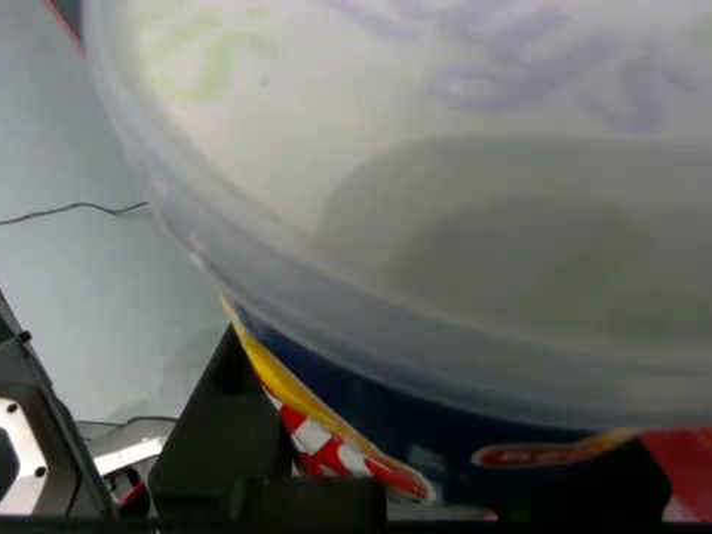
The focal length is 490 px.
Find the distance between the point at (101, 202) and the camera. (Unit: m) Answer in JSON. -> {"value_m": 1.35}
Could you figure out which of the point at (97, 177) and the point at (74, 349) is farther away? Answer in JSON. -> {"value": "point at (97, 177)"}
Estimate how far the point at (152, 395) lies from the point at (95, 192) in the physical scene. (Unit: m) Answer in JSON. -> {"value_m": 0.62}
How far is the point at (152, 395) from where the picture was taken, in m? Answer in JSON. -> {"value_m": 1.14}
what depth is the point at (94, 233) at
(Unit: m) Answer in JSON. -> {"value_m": 1.32}
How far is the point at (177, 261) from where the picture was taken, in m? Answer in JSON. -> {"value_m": 1.27}
